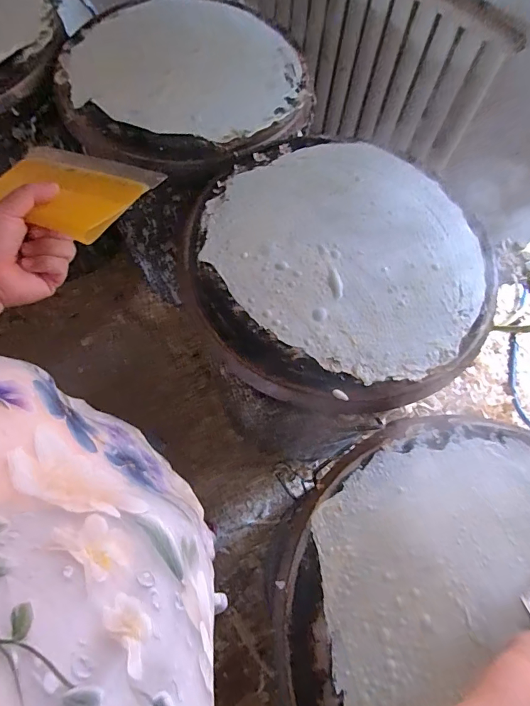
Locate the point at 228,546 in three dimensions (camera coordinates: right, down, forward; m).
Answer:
(-0.109, 0.576, 1.217)

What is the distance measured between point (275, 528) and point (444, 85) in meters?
1.330

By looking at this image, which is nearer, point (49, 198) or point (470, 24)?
point (49, 198)

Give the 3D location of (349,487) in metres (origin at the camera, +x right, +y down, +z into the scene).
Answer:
(0.125, 0.199, 0.604)

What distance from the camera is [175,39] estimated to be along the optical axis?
3.045ft

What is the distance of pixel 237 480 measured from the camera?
51.17 inches

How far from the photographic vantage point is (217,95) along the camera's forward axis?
89.5cm

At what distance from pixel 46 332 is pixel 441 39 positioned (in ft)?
4.857

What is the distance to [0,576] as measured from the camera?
176mm

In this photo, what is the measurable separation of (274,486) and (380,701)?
2.549 feet

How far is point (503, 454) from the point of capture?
0.624m

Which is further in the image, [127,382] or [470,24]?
[127,382]

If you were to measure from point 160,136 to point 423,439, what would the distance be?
2.611 ft

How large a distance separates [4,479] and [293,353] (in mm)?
494

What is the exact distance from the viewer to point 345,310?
0.705m

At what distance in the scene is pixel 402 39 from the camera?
111.3 cm

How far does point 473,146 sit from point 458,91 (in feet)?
0.482

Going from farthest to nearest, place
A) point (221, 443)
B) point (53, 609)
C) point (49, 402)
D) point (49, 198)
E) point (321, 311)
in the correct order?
1. point (221, 443)
2. point (321, 311)
3. point (49, 198)
4. point (49, 402)
5. point (53, 609)

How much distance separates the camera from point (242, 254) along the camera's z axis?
746mm

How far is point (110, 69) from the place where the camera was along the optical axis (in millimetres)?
931

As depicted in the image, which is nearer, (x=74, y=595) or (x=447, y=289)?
(x=74, y=595)

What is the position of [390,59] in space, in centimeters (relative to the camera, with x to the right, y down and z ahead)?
(36.0, -83.7, 118.1)

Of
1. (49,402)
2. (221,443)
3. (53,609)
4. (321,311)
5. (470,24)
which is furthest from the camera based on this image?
(221,443)
